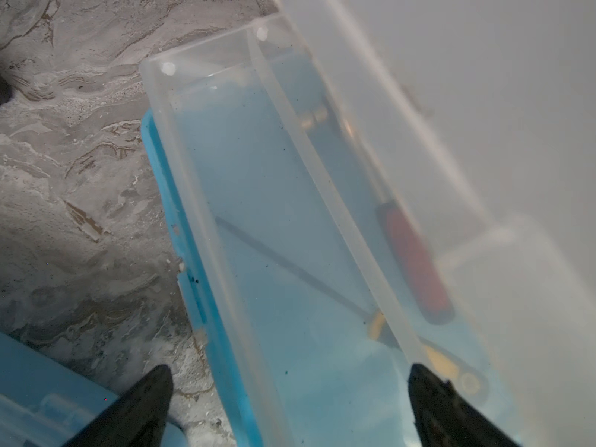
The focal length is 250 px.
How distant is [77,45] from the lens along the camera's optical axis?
26.1 cm

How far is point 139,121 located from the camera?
0.244 meters

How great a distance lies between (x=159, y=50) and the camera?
265mm

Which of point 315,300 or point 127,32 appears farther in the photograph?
point 127,32

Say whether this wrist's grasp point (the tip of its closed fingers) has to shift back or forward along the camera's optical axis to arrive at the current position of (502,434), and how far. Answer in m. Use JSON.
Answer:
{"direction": "back", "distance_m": 0.033}

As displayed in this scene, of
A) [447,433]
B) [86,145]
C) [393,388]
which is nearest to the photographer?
[447,433]

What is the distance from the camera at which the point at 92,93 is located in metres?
0.248

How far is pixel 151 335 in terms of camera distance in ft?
0.662

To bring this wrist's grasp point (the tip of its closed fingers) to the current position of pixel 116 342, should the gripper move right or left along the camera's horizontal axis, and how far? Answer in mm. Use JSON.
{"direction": "left", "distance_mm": 142}

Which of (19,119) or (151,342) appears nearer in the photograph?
(151,342)

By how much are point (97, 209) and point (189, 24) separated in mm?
215

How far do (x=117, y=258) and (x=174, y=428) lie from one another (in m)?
0.132

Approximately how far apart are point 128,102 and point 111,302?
0.599 ft

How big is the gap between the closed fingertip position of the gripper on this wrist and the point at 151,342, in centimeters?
16.0

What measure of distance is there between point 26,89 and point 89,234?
169mm

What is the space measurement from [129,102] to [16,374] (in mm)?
225

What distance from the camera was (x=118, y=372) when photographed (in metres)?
0.195

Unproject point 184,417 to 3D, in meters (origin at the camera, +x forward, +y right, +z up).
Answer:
(0.191, -0.084, -0.135)

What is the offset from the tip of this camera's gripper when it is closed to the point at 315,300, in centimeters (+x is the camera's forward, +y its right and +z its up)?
(11.4, 1.6, -1.3)

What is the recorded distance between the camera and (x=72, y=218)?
218 mm

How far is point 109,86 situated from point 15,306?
206 mm

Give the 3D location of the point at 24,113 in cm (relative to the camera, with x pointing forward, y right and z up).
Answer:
(23.7, -27.0, 10.2)

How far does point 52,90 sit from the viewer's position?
0.245 meters

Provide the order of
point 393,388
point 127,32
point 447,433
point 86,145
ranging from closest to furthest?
1. point 447,433
2. point 393,388
3. point 86,145
4. point 127,32

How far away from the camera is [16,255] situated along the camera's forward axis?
20.9cm

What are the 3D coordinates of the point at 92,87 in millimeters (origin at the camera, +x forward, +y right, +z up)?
(249, -213, 132)

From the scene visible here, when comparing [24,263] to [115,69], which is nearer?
[24,263]
